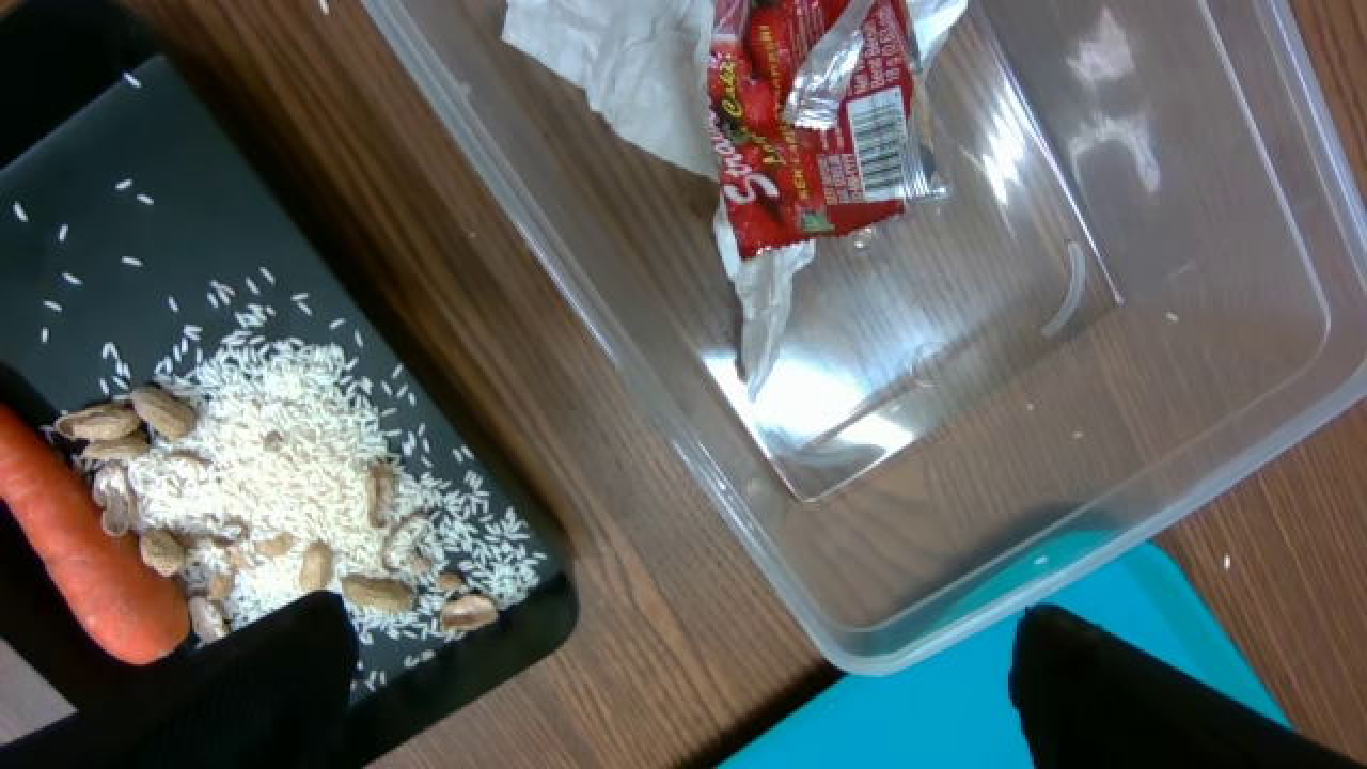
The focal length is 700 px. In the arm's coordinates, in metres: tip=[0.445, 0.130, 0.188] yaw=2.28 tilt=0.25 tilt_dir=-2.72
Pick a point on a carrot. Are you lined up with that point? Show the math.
Carrot: pixel (124, 601)
Going straight down, the gripper lands at: (659, 431)
Error right in the image ~ -0.205 m
Error up in the image ~ -0.087 m
Image right, in the arm's axes = (cos(yaw), sin(yaw)) = (cos(2.28), sin(2.28)) = (-0.651, 0.759)
Image up, in the arm's axes = (-sin(yaw), cos(yaw)) = (-0.759, -0.651)
Move = error right * image right + error up * image up = -0.205 * (-0.651, 0.759) + (-0.087) * (-0.759, -0.651) = (0.199, -0.099) m
New position = tip + move = (0.445, 0.130) + (0.199, -0.099) = (0.644, 0.031) m
Length of the move = sqrt(0.199**2 + (-0.099)**2) = 0.222 m
Lined up (within 0.02 m)? 0.222 >= 0.02, so no
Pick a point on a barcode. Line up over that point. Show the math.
Barcode: pixel (876, 110)
Going straight down, the gripper lands at: (659, 431)
Error right in the image ~ 0.068 m
Error up in the image ~ 0.091 m
Image right, in the arm's axes = (cos(yaw), sin(yaw)) = (cos(2.28), sin(2.28)) = (-0.651, 0.759)
Image up, in the arm's axes = (-sin(yaw), cos(yaw)) = (-0.759, -0.651)
Move = error right * image right + error up * image up = 0.068 * (-0.651, 0.759) + 0.091 * (-0.759, -0.651) = (-0.113, -0.008) m
New position = tip + move = (0.445, 0.130) + (-0.113, -0.008) = (0.332, 0.122) m
Length of the move = sqrt((-0.113)**2 + (-0.008)**2) = 0.113 m
Already lined up (within 0.02 m)? 0.113 >= 0.02, so no
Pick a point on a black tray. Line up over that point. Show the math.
Black tray: pixel (101, 127)
Going straight down, the gripper lands at: (659, 431)
Error right in the image ~ -0.200 m
Error up in the image ~ 0.090 m
Image right, in the arm's axes = (cos(yaw), sin(yaw)) = (cos(2.28), sin(2.28)) = (-0.651, 0.759)
Image up, in the arm's axes = (-sin(yaw), cos(yaw)) = (-0.759, -0.651)
Move = error right * image right + error up * image up = -0.200 * (-0.651, 0.759) + 0.090 * (-0.759, -0.651) = (0.062, -0.210) m
New position = tip + move = (0.445, 0.130) + (0.062, -0.210) = (0.507, -0.080) m
Length of the move = sqrt(0.062**2 + (-0.210)**2) = 0.219 m
Already lined up (within 0.02 m)? 0.219 >= 0.02, so no
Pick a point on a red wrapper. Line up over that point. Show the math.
Red wrapper: pixel (814, 182)
Going straight down, the gripper lands at: (659, 431)
Error right in the image ~ 0.050 m
Error up in the image ~ 0.069 m
Image right, in the arm's axes = (cos(yaw), sin(yaw)) = (cos(2.28), sin(2.28)) = (-0.651, 0.759)
Image up, in the arm's axes = (-sin(yaw), cos(yaw)) = (-0.759, -0.651)
Move = error right * image right + error up * image up = 0.050 * (-0.651, 0.759) + 0.069 * (-0.759, -0.651) = (-0.085, -0.007) m
New position = tip + move = (0.445, 0.130) + (-0.085, -0.007) = (0.360, 0.123) m
Length of the move = sqrt((-0.085)**2 + (-0.007)**2) = 0.085 m
Already lined up (within 0.02 m)? 0.085 >= 0.02, so no
